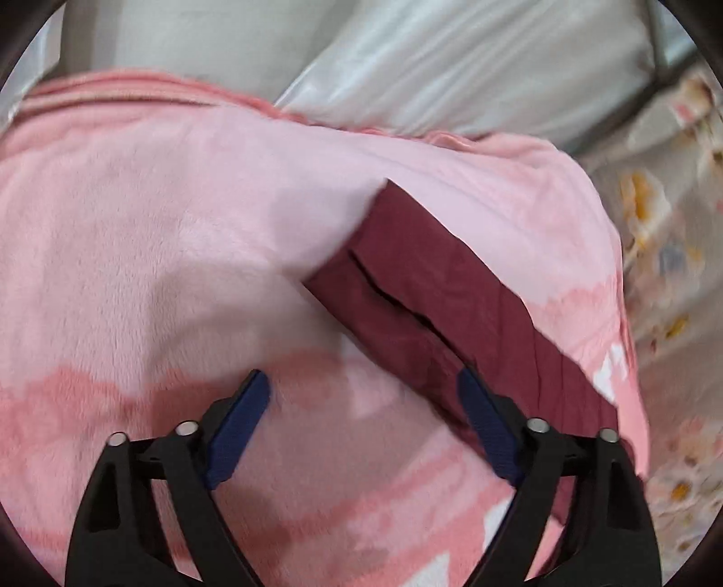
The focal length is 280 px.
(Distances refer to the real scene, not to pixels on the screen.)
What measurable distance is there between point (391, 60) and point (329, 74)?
0.05 metres

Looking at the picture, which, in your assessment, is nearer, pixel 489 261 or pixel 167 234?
pixel 167 234

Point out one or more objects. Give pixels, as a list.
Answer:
- floral cloth [669, 271]

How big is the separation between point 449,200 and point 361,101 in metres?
0.12

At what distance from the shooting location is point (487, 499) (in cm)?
12.8

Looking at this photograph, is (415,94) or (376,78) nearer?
(376,78)

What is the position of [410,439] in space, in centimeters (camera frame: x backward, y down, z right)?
(-12.4, 7.3, 2.5)

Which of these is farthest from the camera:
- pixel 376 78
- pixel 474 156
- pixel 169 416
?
pixel 474 156

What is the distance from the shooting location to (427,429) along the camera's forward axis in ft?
0.43

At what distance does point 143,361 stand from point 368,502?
11.5cm

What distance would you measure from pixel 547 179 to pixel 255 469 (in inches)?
17.46

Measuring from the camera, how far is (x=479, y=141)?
0.31 metres

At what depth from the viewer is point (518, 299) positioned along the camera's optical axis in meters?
0.21

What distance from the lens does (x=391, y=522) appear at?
0.327 feet

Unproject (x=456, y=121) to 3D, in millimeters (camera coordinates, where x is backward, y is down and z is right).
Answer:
(-285, -215, 118)

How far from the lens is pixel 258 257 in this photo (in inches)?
4.94

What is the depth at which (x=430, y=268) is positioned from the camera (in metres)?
0.15

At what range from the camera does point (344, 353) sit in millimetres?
128
